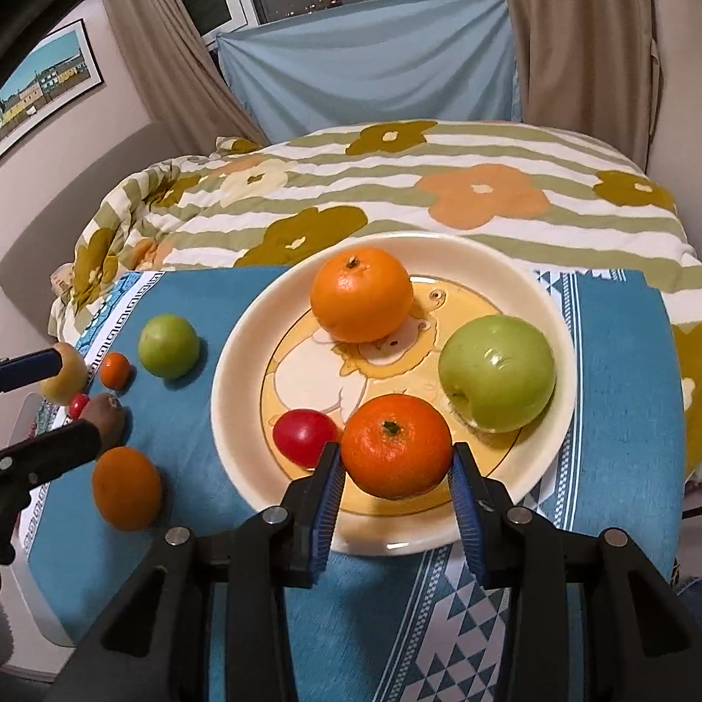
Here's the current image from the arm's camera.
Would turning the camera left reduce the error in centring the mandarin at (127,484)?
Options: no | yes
yes
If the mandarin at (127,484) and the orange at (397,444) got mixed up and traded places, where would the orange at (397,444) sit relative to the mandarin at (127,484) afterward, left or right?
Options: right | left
left
